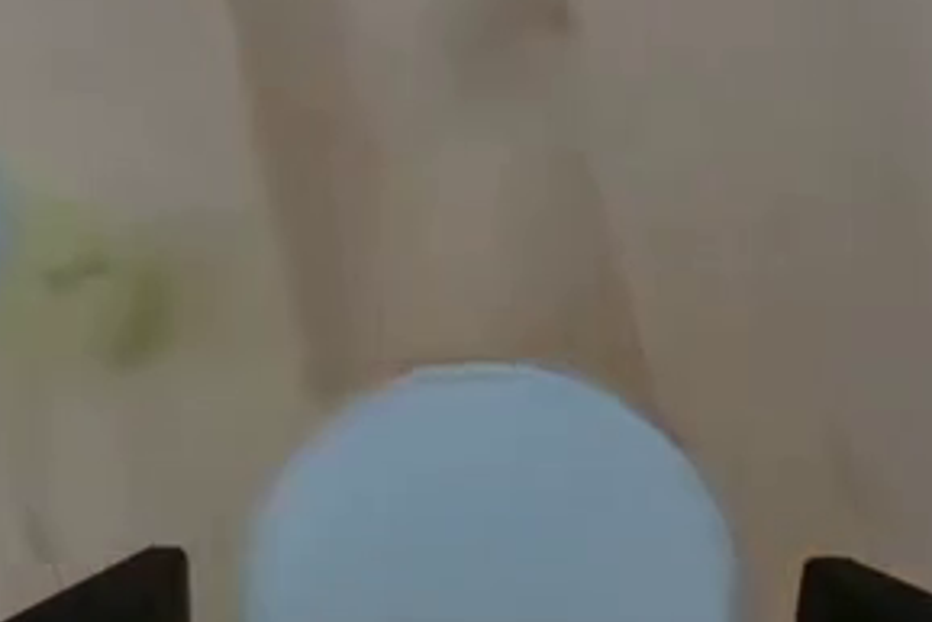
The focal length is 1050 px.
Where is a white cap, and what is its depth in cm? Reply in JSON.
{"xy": [495, 610], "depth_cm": 9.9}
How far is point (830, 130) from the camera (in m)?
0.16
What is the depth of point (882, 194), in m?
0.16
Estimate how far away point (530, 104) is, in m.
0.16
